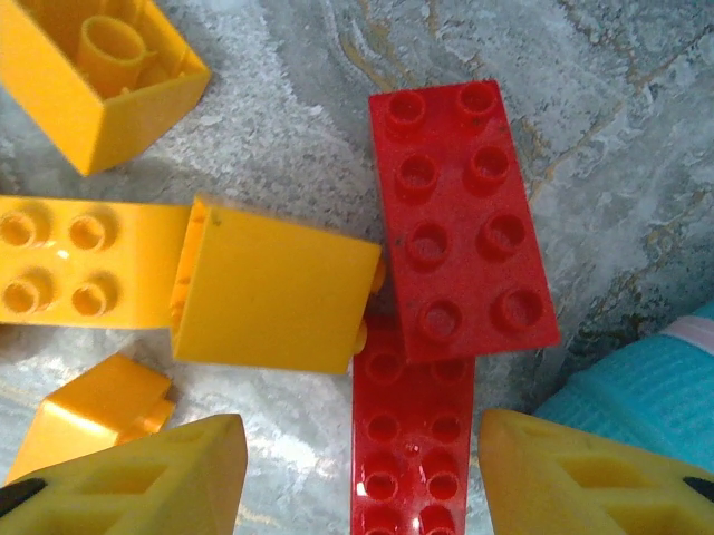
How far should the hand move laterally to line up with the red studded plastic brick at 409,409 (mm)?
12 millimeters to the right
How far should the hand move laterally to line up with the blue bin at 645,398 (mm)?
66 millimeters to the right
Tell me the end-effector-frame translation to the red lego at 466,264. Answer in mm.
22 millimeters to the right; 33 millimeters up; 15 millimeters forward
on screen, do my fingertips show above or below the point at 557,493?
above
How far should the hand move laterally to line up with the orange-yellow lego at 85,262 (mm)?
68 millimeters to the left
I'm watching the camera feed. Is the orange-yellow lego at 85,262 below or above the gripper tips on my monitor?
above
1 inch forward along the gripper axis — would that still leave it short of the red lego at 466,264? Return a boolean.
false
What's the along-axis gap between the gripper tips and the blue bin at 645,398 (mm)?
approximately 8 millimeters
